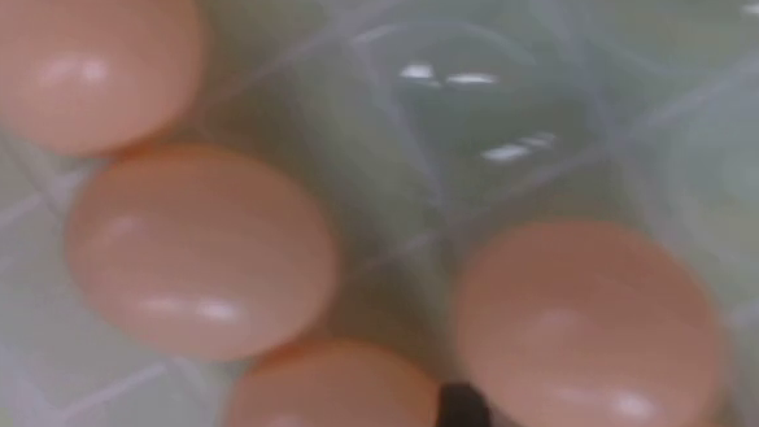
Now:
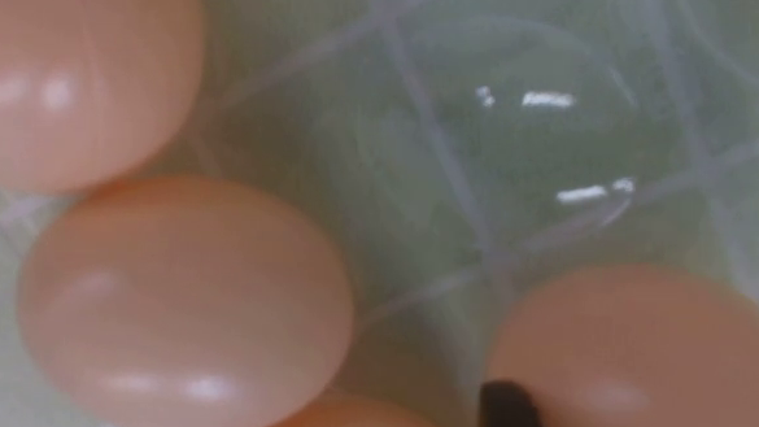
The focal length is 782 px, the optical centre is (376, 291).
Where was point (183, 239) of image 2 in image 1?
[197, 184]
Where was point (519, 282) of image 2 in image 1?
[478, 235]
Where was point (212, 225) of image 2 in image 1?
[220, 173]
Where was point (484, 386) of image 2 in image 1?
on the gripper
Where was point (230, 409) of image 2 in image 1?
[236, 326]
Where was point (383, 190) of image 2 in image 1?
[361, 159]
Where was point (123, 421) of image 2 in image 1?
[149, 337]
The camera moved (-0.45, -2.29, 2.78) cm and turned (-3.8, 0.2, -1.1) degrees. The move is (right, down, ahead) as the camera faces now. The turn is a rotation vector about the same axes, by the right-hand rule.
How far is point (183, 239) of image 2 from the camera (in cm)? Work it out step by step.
Match in image 1: (197, 184)
Lens distortion: small
Corrected for the turn = (197, 184) rotated by (3.8, -0.2, 1.1) degrees = (195, 127)
Parallax in y = 127 − 239 = -112 px
Pixels from centre = 127 − 291 = -164 px
Depth = (focal length × move down − pixels from centre × move ahead) ÷ parallax = (782 × (-2.29) − (-164) × 2.78) ÷ (-112) = (-1790.78 − (-455.92)) ÷ (-112) = -1334.86 ÷ (-112) = 11.9 cm
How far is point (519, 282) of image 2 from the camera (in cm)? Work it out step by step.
Match in image 1: (478, 235)
Lens distortion: small
Corrected for the turn = (478, 235) rotated by (3.8, -0.2, 1.1) degrees = (477, 185)
Parallax in y = 185 − 282 = -97 px
Pixels from centre = 185 − 291 = -106 px
Depth = (focal length × move down − pixels from centre × move ahead) ÷ parallax = (782 × (-2.29) − (-106) × 2.78) ÷ (-97) = (-1790.78 − (-294.68)) ÷ (-97) = -1496.1 ÷ (-97) = 15.4 cm
